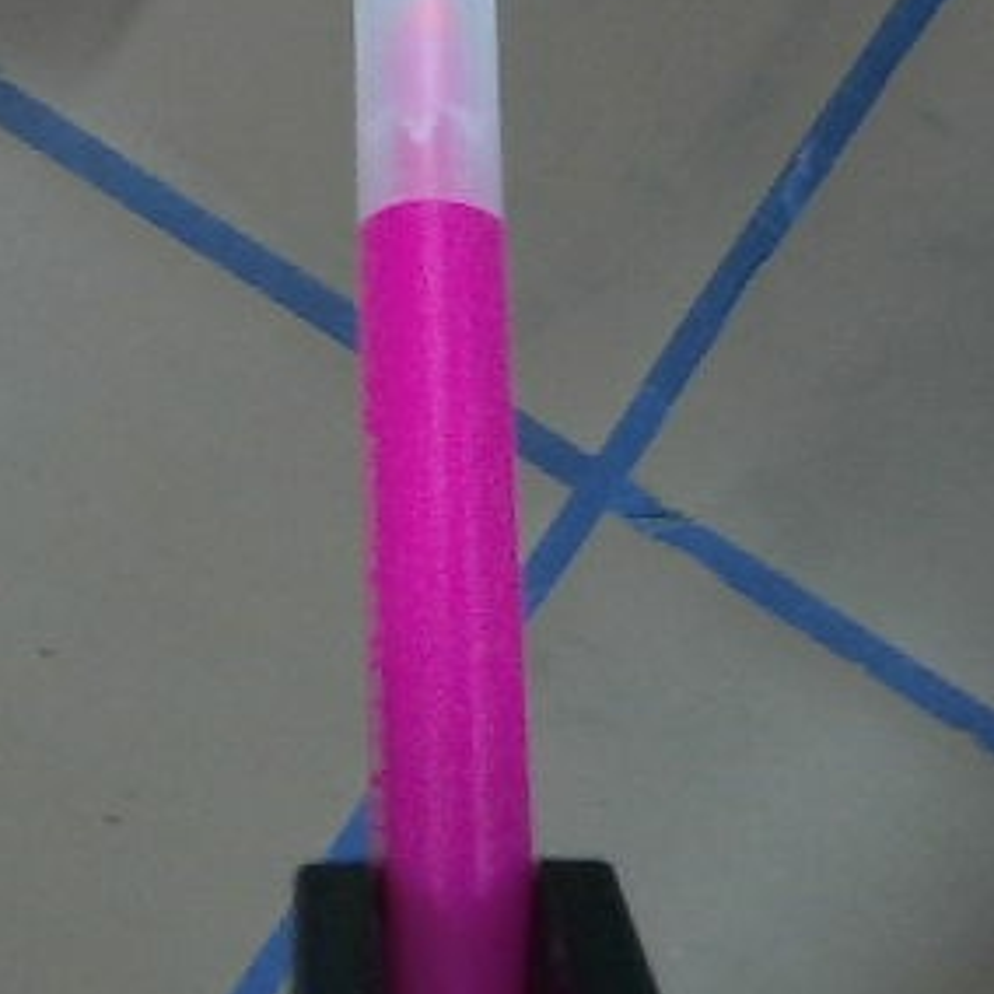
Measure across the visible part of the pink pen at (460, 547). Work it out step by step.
Actual span ~ 1.4 cm
Edge pixels: (371, 551), (517, 546)
Apparent span = sqrt((517 - 371)**2 + (551 - 546)**2) = 146 px
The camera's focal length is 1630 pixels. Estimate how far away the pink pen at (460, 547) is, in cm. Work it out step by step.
Distance = focal length * actual span / apparent span = 1630 * 1.4 / 146 = 15.6 cm
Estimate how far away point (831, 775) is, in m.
0.428
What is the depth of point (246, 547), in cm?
40.2
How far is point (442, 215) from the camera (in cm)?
16.7
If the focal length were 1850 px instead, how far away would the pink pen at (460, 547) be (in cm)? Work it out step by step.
Distance = focal length * actual span / apparent span = 1850 * 1.4 / 146 = 17.7 cm
